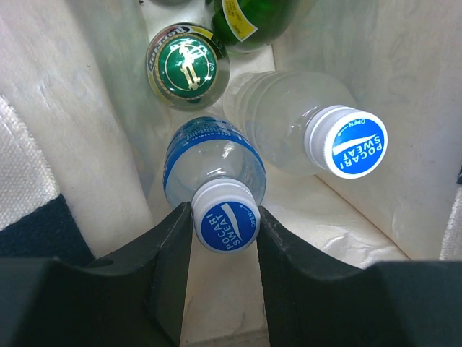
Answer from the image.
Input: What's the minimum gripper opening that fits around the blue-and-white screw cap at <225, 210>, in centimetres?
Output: Maybe 2.8 cm.
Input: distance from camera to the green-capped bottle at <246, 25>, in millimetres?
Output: It's 184 mm away.
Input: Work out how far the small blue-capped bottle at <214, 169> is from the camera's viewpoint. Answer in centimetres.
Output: Close to 15.3 cm.
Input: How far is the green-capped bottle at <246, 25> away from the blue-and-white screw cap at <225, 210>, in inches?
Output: ~5.1 in
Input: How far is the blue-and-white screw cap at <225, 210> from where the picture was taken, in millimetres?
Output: Roughly 121 mm from the viewpoint.
